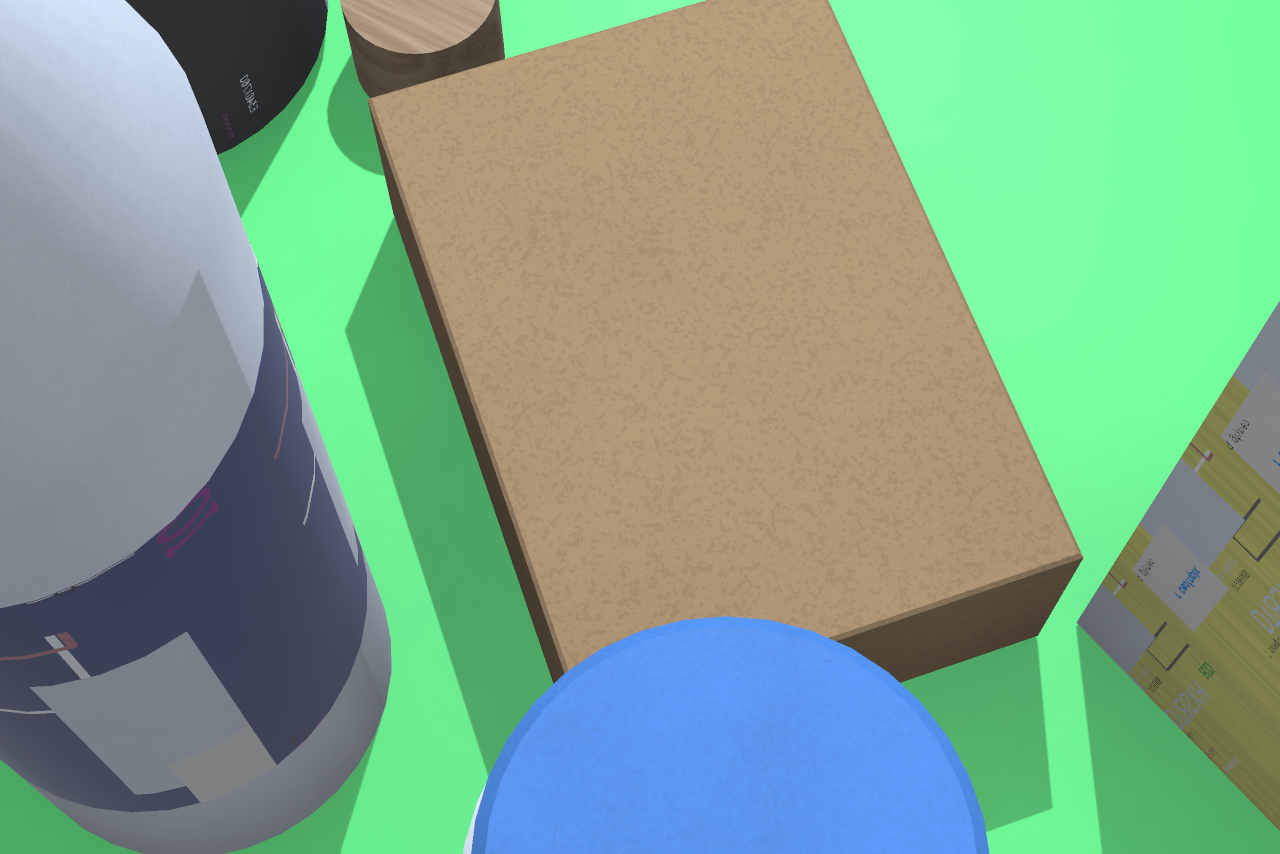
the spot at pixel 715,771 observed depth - 268 mm
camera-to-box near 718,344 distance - 383 mm
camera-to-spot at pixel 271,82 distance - 442 mm
